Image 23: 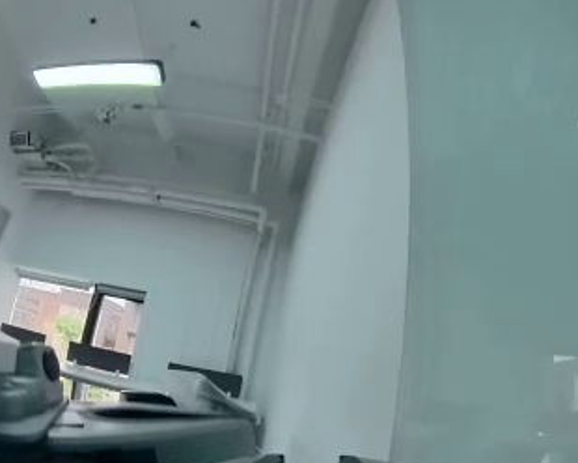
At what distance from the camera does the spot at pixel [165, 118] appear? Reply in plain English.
Estimated at 3.37m.
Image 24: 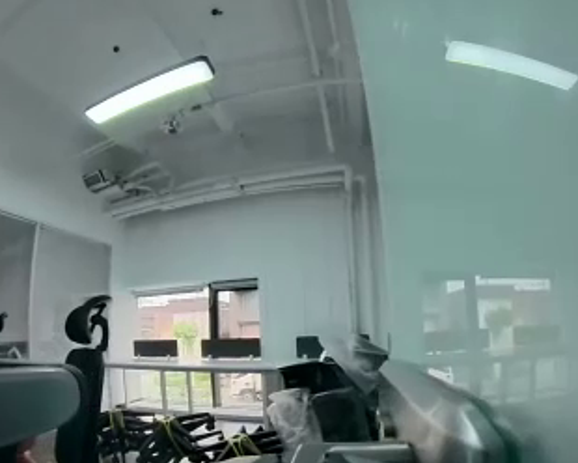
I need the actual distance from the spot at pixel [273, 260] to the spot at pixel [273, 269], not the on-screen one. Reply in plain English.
0.12m
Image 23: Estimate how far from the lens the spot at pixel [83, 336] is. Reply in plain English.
Close to 3.03m.
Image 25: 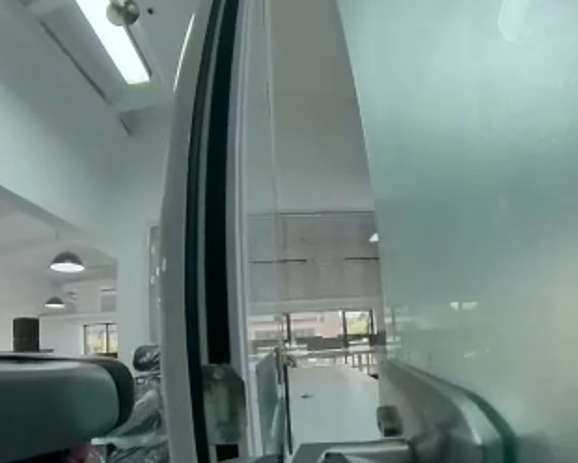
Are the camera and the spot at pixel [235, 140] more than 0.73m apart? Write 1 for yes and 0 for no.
0
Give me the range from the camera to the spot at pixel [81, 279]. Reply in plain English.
About 4.12m from the camera.
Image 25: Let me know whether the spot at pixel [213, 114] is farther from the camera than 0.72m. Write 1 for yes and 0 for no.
0
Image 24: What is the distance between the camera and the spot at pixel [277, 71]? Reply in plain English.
About 3.10m from the camera.
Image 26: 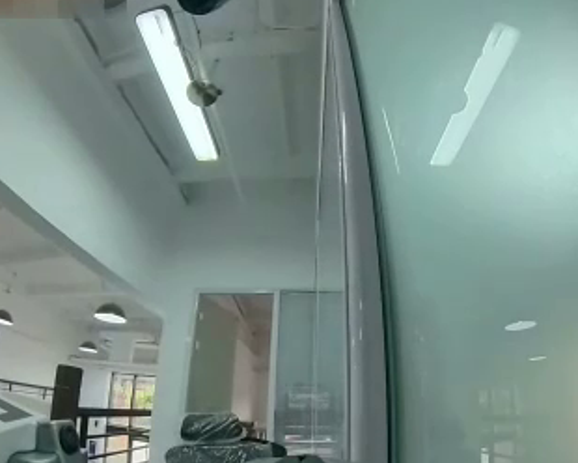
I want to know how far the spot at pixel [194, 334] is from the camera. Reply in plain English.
It's roughly 3.12m from the lens.
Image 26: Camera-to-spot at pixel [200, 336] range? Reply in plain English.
I'd estimate 3.18m.
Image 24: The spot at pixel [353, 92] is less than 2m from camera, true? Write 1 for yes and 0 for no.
0
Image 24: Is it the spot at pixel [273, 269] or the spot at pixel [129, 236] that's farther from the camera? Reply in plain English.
That would be the spot at pixel [129, 236].
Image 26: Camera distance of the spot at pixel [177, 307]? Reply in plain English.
I'd estimate 3.30m.
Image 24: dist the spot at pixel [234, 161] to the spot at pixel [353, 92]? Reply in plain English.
1.87m
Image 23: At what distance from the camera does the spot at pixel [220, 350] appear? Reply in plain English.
Roughly 2.98m from the viewpoint.
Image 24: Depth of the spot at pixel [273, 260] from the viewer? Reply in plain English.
The camera is 3.64m from the spot at pixel [273, 260].
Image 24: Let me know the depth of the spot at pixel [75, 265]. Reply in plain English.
Roughly 3.43m.
